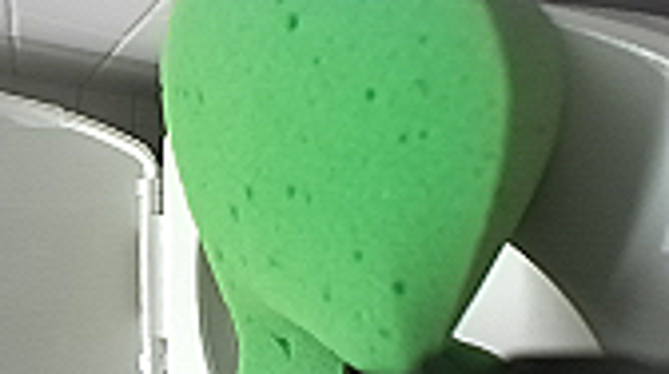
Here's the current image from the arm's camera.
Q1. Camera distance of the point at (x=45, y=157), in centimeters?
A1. ~34.6 cm

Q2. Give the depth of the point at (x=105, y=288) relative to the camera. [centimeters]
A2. ~36.7 cm

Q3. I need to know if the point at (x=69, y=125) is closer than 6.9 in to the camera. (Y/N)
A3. N

